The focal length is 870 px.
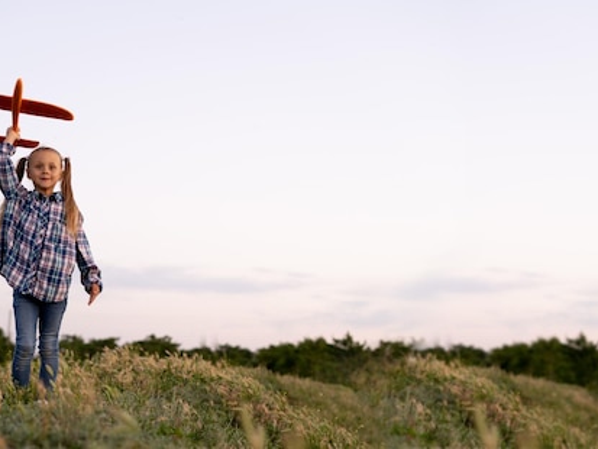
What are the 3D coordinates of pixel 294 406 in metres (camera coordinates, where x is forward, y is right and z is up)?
(12.30, -0.06, -2.56)

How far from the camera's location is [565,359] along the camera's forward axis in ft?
91.7

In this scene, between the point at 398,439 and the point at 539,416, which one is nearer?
the point at 398,439

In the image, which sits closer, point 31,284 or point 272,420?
point 31,284

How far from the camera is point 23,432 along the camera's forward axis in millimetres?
5328

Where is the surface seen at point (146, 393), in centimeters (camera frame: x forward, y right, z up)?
(914, -159, -177)

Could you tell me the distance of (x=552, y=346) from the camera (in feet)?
92.8

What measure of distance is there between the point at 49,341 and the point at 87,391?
5.63ft

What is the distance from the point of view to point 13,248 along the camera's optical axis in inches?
296

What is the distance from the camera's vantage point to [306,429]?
9.54 metres

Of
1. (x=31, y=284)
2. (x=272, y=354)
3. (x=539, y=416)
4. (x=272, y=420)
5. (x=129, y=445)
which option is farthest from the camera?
(x=272, y=354)

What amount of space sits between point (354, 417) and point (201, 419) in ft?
13.9

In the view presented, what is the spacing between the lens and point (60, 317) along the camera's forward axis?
300 inches

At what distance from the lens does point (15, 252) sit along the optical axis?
24.6 feet

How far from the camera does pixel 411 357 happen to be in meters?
17.7

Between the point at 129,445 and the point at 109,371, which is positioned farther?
the point at 109,371

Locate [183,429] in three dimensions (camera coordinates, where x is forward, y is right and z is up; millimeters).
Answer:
(7026, -933, -1650)

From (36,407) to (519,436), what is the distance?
8.58m

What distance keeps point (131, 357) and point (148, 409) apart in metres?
4.24

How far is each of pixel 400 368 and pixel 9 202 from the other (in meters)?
10.8

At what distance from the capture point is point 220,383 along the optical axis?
10.6 meters

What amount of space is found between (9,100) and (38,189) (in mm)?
989

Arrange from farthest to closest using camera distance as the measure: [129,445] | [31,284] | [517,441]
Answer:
[517,441], [31,284], [129,445]
